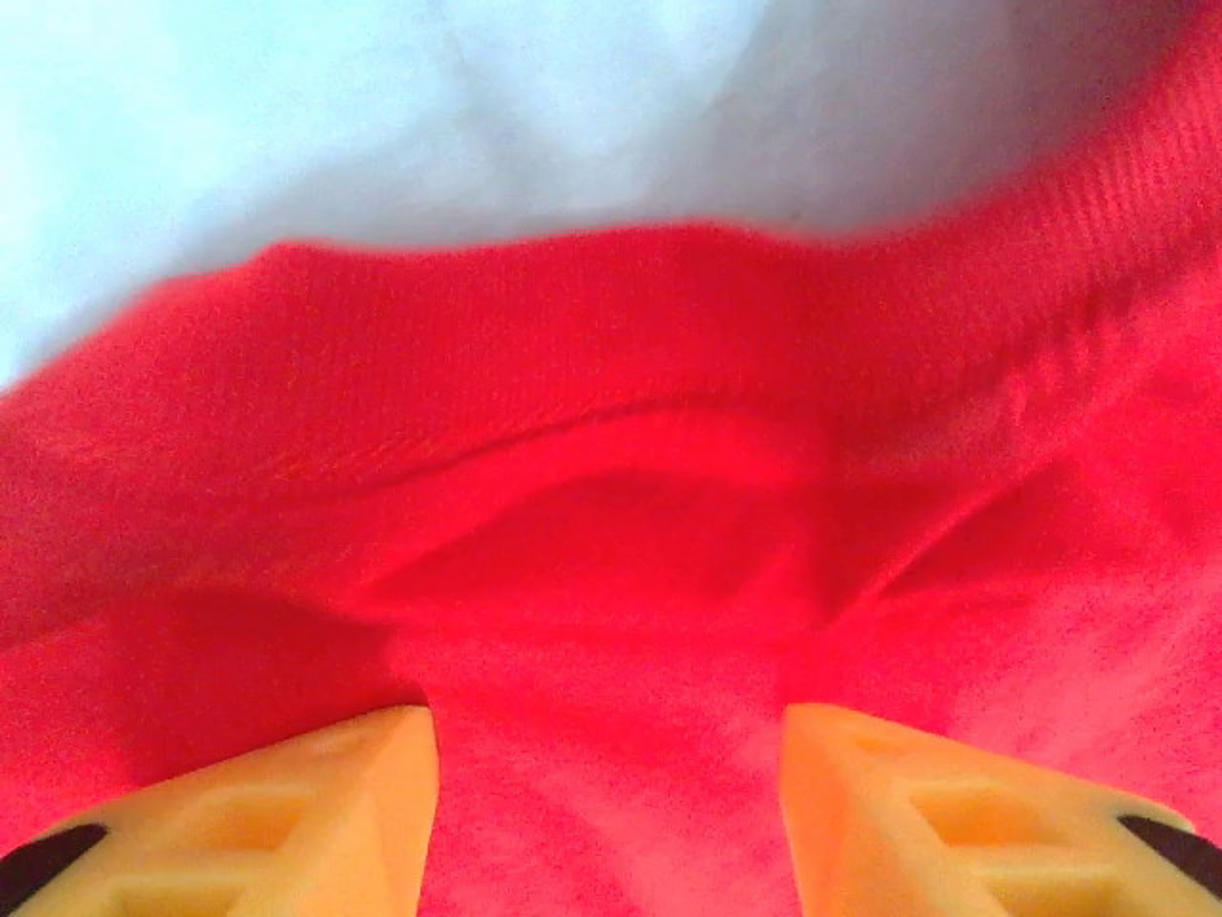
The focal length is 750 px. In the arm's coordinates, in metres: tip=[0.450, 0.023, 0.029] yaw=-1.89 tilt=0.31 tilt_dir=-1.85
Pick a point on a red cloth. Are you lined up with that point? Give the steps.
Red cloth: pixel (625, 491)
Spot straight below the gripper: (600, 730)
Error right in the picture ≈ 0.004 m
Error up in the picture ≈ 0.032 m
Picture right, in the arm's axes = (cos(yaw), sin(yaw)) = (cos(-1.89), sin(-1.89)) = (-0.314, -0.949)
Picture up, in the arm's axes = (-sin(yaw), cos(yaw)) = (0.949, -0.314)
Move = error right × picture right + error up × picture up = 0.004 × (-0.314, -0.949) + 0.032 × (0.949, -0.314) = (0.029, -0.014) m
Target = tip + move = (0.450, 0.023) + (0.029, -0.014) = (0.479, 0.009) m
Distance to move = √(0.029² + (-0.014)²) = 0.032 m
Lined up (within 0.02 m)? 0.032 ≥ 0.02, so no
